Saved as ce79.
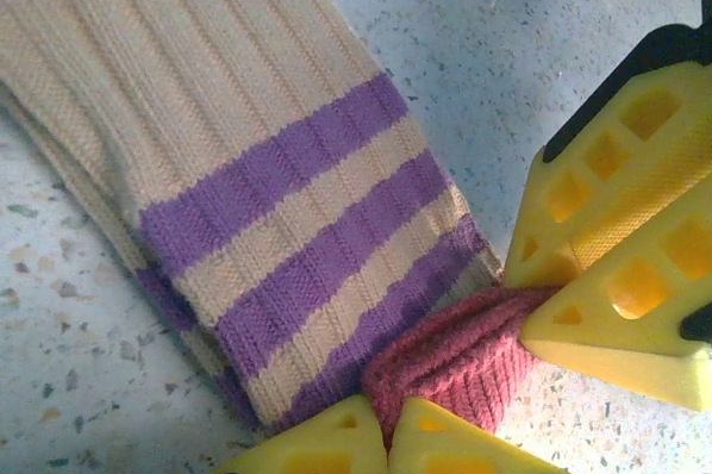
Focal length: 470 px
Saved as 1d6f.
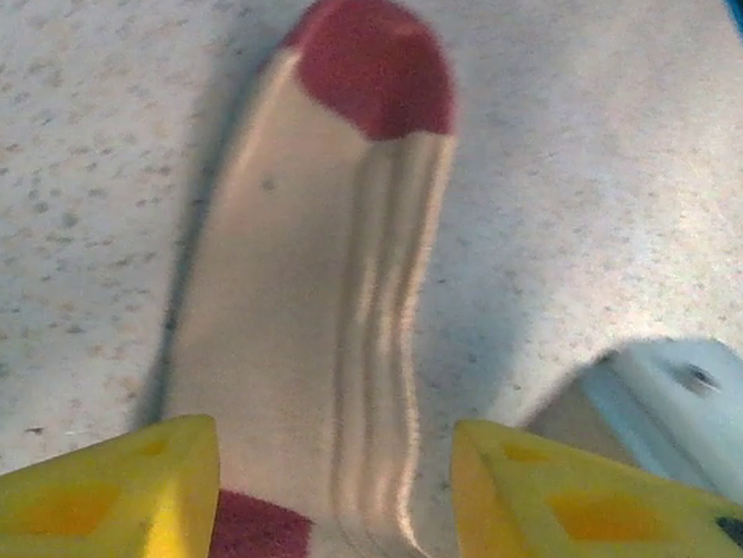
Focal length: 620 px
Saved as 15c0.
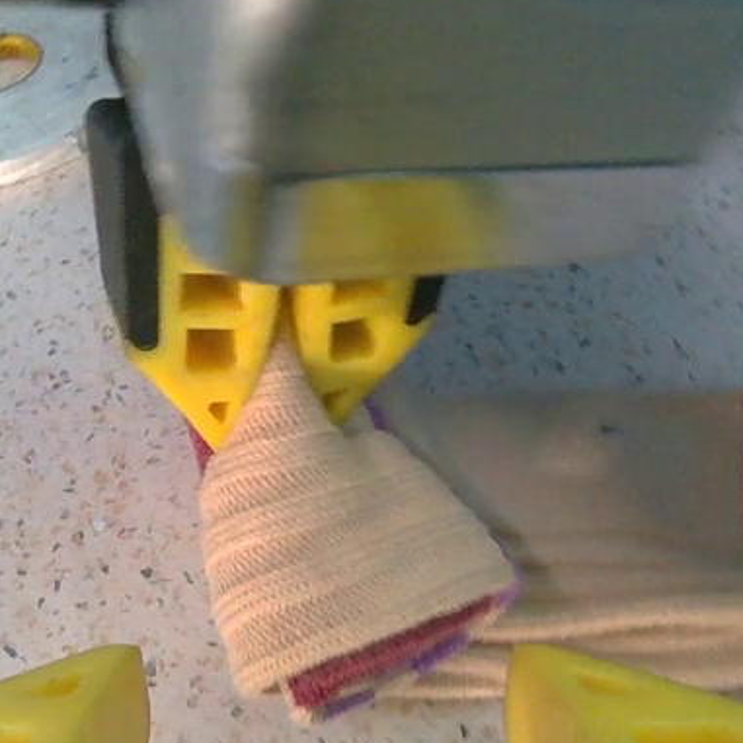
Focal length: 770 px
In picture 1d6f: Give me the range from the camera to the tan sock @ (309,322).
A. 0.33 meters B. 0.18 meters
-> B.
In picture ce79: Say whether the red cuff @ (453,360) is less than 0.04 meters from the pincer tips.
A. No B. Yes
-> B.
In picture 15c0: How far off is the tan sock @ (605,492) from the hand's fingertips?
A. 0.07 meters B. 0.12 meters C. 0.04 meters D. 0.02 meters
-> B.
